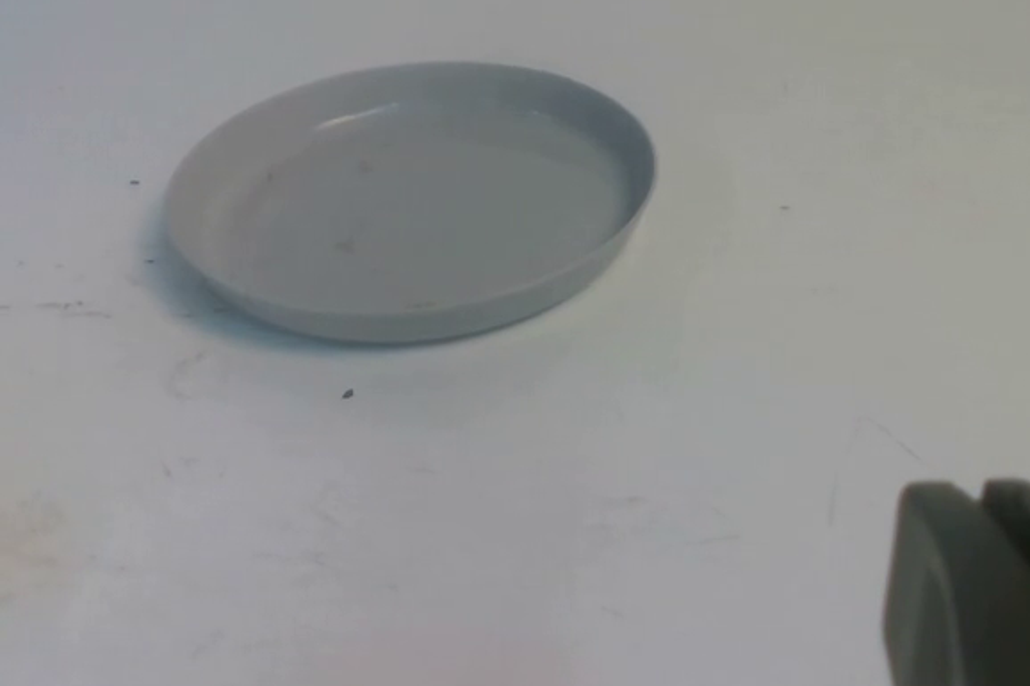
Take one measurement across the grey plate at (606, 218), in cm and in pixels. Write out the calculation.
Real span ≈ 18.2 cm
Edges: (162, 218), (651, 191)
Apparent span = √((651 - 162)² + (218 - 191)²) = 490 px
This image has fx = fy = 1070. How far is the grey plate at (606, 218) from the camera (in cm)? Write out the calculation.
Distance = focal length × real span / apparent span = 1070 × 18.2 / 490 = 39.7 cm
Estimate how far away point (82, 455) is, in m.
0.321
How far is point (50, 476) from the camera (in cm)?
31.5
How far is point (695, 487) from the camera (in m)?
0.309
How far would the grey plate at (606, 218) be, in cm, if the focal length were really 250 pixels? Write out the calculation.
Distance = focal length × real span / apparent span = 250 × 18.2 / 490 = 9.3 cm
